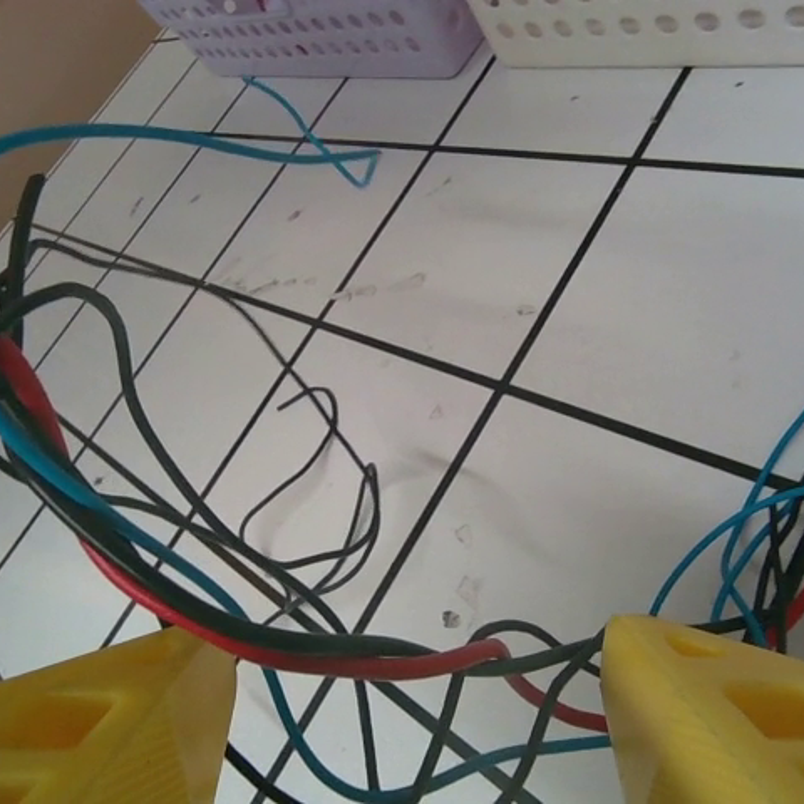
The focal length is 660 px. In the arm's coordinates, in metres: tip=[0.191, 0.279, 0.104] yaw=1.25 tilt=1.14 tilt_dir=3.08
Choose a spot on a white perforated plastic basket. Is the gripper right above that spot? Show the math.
White perforated plastic basket: pixel (528, 32)
Spot straight below the gripper: (602, 739)
Gap right in the picture ~ 0.025 m (as if seen from straight overhead; perspective puts the point's pixel left of the landing spot)
Gap up in the picture ~ 0.260 m
Picture right, in the arm's axes = (cos(yaw), sin(yaw)) = (cos(1.25), sin(1.25)) = (0.315, 0.949)
Picture up, in the arm's axes = (-sin(yaw), cos(yaw)) = (-0.949, 0.315)
Move = gap right * picture right + gap up * picture up = 0.025 * (0.315, 0.949) + 0.260 * (-0.949, 0.315) = (-0.239, 0.106) m
New position = tip + move = (0.191, 0.279) + (-0.239, 0.106) = (-0.048, 0.385) m
Distance to move = sqrt((-0.239)**2 + 0.106**2) = 0.261 m
Lined up (within 0.02 m)? 0.261 >= 0.02, so no
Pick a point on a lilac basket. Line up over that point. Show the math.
Lilac basket: pixel (242, 37)
Spot straight below the gripper: (602, 739)
Gap right in the picture ~ -0.134 m
Gap up in the picture ~ 0.383 m
Picture right, in the arm's axes = (cos(yaw), sin(yaw)) = (cos(1.25), sin(1.25)) = (0.315, 0.949)
Picture up, in the arm's axes = (-sin(yaw), cos(yaw)) = (-0.949, 0.315)
Move = gap right * picture right + gap up * picture up = -0.134 * (0.315, 0.949) + 0.383 * (-0.949, 0.315) = (-0.406, -0.007) m
New position = tip + move = (0.191, 0.279) + (-0.406, -0.007) = (-0.215, 0.272) m
Distance to move = sqrt((-0.406)**2 + (-0.007)**2) = 0.406 m
Already lined up (within 0.02 m)? 0.406 >= 0.02, so no
